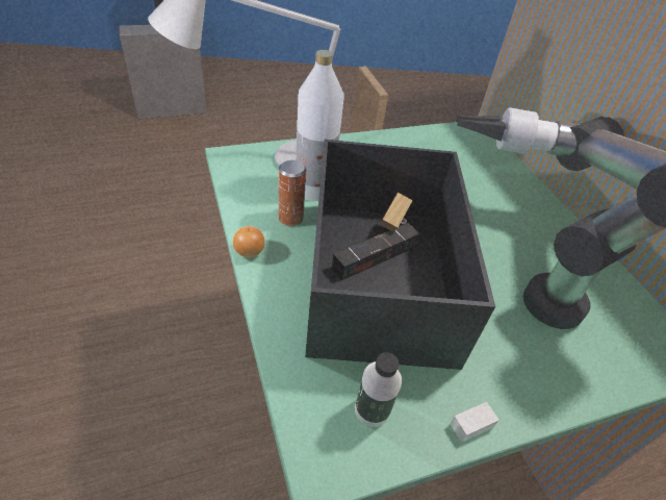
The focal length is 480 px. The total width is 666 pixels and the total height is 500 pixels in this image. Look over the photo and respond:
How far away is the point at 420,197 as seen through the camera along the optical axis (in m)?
1.015

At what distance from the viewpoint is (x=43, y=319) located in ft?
5.391

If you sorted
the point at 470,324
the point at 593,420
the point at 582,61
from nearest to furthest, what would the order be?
the point at 470,324, the point at 593,420, the point at 582,61

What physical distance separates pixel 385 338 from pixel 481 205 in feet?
1.658

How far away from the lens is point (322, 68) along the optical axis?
0.874 metres

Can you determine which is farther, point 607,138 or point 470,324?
point 607,138

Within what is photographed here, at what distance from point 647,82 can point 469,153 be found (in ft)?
1.410

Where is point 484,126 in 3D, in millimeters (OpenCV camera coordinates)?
(291, -237, 925)

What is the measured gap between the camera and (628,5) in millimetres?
899

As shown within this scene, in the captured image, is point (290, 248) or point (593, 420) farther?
point (290, 248)

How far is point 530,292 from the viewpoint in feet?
2.908

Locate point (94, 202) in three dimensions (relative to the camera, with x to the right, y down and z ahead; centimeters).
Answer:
(-102.5, -20.3, 206.6)

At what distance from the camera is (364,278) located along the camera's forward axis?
35.93 inches

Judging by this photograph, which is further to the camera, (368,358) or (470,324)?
(368,358)

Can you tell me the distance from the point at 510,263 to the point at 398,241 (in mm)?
244

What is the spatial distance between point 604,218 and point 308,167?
1.799 feet

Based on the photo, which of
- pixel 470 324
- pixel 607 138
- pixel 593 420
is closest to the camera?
pixel 470 324

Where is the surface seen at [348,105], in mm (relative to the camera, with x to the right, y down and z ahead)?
(89, -847, 2829)

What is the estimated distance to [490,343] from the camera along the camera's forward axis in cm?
83.8

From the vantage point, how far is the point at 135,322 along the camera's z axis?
5.469 feet

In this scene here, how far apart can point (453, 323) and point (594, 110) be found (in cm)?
62.3

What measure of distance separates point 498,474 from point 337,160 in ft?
3.498

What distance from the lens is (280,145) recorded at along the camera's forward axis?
1199mm
